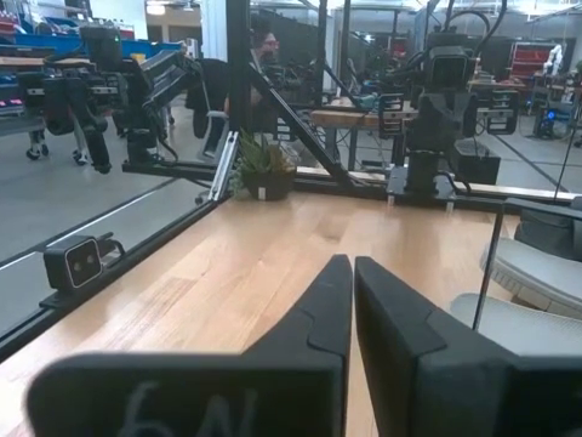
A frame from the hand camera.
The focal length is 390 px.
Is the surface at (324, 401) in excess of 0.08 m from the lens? No
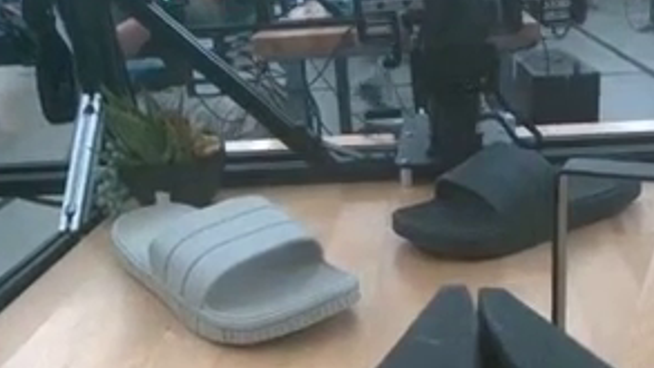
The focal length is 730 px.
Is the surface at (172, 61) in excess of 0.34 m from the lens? Yes
